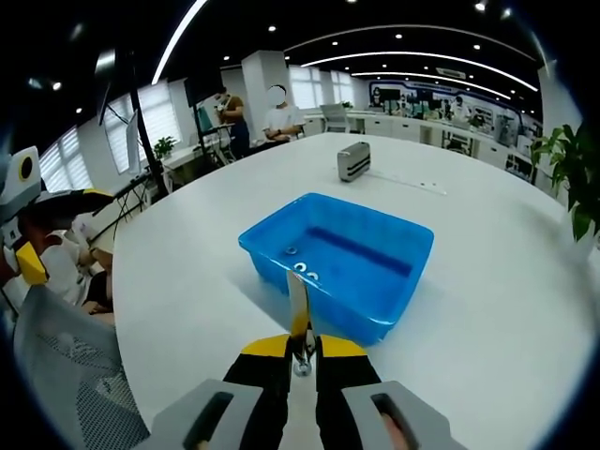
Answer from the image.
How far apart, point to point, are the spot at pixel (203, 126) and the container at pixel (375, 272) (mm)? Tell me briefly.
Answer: That's roughly 1840 millimeters.
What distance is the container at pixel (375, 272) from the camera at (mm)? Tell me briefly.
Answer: It's roughly 203 millimeters from the lens.
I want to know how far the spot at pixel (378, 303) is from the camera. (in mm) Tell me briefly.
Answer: Estimated at 173 millimeters.
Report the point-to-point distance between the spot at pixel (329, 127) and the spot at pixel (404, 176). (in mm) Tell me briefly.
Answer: Straight line: 2495 millimeters.
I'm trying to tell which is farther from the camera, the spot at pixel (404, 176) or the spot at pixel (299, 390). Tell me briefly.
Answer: The spot at pixel (404, 176) is further.
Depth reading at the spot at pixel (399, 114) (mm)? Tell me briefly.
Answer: 3740 millimeters or so.
